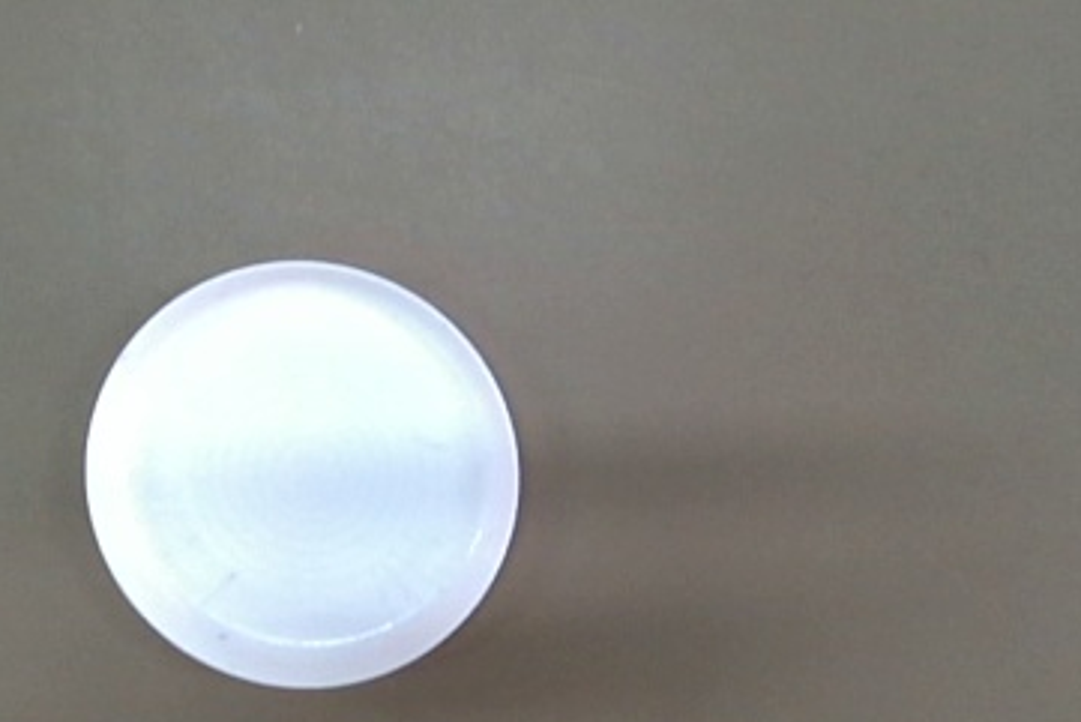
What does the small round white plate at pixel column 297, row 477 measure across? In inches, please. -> ~7.3 inches
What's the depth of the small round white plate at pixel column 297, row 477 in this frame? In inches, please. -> ~20.3 inches
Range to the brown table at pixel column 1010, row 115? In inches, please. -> ~19.5 inches
